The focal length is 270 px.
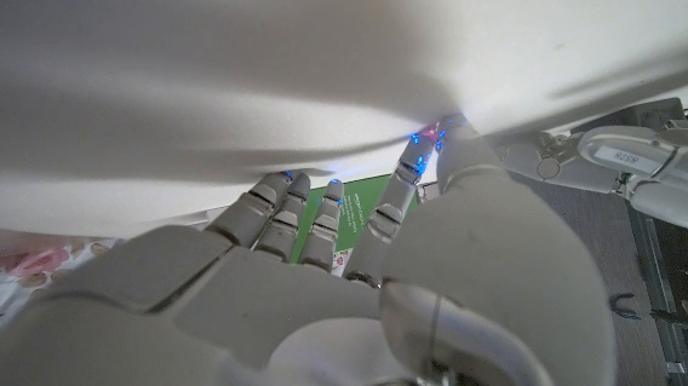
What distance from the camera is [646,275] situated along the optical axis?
1.39 metres

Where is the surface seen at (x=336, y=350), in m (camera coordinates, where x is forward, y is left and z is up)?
(0.056, 0.002, -0.031)

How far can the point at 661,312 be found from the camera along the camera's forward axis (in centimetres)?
135.3

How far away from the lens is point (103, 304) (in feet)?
0.17

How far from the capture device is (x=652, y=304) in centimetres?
138.5

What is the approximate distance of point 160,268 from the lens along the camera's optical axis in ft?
0.20

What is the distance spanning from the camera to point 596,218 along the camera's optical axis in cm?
152.7

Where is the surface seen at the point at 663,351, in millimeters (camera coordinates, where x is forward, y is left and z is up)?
(1363, -1707, -785)

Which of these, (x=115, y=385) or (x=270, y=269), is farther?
(x=270, y=269)

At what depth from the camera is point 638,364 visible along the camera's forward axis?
1429mm

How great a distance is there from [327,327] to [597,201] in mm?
2075

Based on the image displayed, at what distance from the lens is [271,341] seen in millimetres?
56

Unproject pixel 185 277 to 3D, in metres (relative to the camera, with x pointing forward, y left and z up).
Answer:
(0.062, 0.035, -0.018)

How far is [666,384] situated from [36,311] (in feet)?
7.86

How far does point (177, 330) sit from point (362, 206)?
0.703ft

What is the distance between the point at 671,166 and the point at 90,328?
9.81 inches

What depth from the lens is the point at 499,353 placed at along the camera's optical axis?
4.7cm

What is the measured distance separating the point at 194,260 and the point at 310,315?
30 mm
